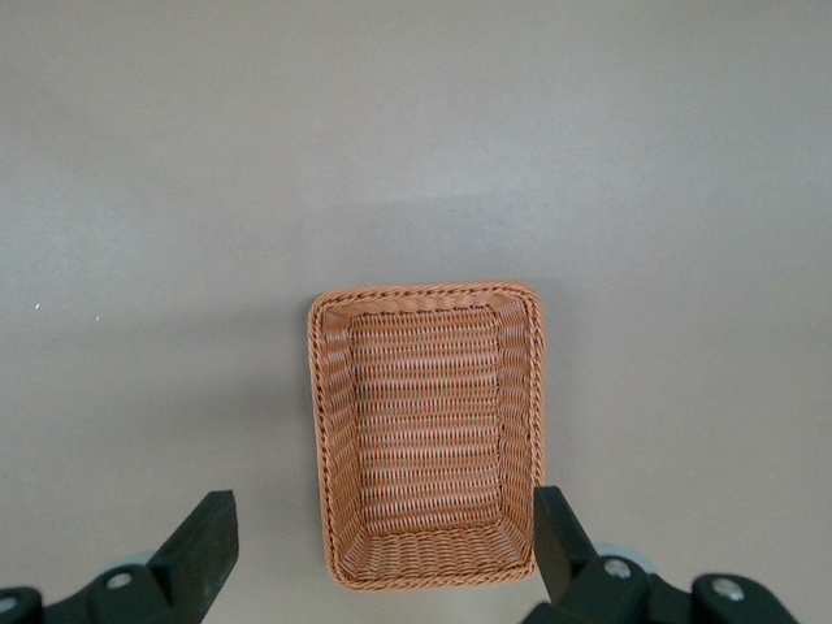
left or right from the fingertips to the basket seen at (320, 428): left
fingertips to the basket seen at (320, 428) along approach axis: 0.358 metres
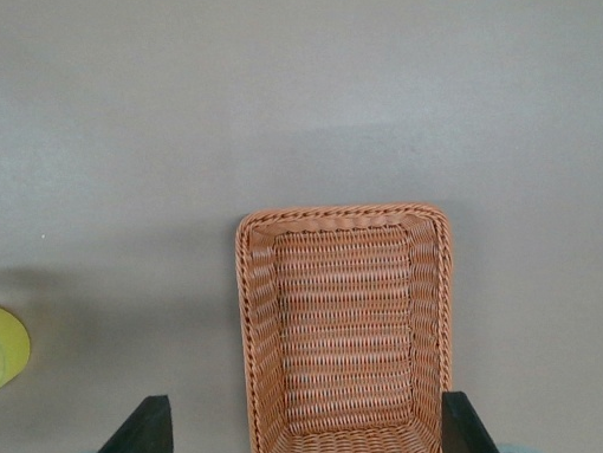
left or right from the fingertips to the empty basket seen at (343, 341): right
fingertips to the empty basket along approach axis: 0.408 metres
